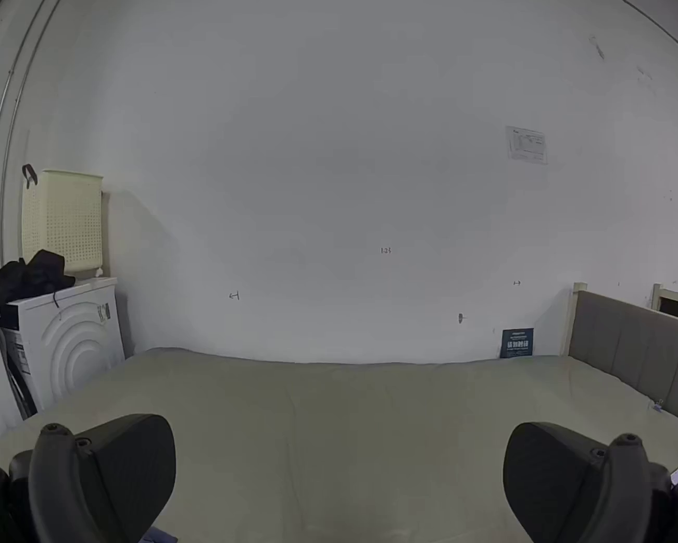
What's the distance from my viewpoint to the spot at pixel (239, 377) in metres? Just the number.
0.994
So how far away from us is the spot at pixel (552, 293) in this picture in metres? Just the number.
1.169
The spot at pixel (141, 192) or the spot at pixel (356, 432), farther from camera?
spot at pixel (141, 192)
The spot at pixel (552, 293) and the spot at pixel (239, 377): distance in metres? Just the number.
1.420
